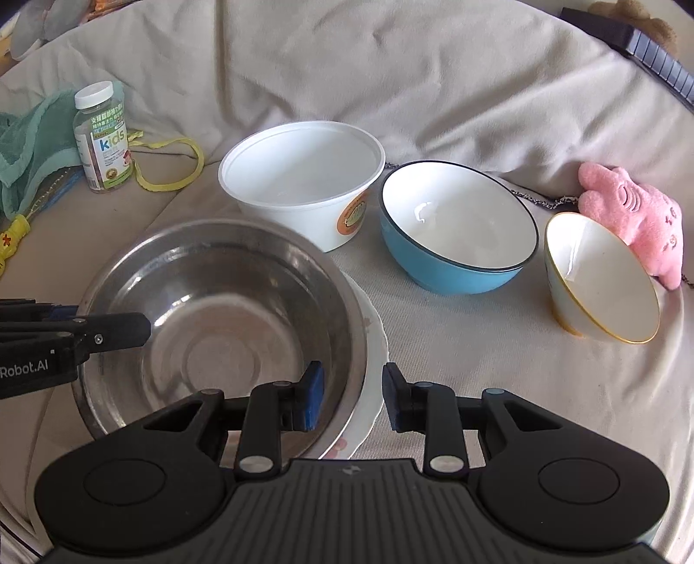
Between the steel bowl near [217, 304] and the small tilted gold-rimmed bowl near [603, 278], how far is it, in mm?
370 millimeters
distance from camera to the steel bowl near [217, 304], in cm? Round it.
19 centimeters
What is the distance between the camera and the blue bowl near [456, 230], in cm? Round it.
31 centimeters
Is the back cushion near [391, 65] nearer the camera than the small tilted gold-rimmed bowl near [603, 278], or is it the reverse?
The small tilted gold-rimmed bowl
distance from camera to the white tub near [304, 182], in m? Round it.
0.35 meters
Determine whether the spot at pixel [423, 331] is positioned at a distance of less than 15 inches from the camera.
Yes
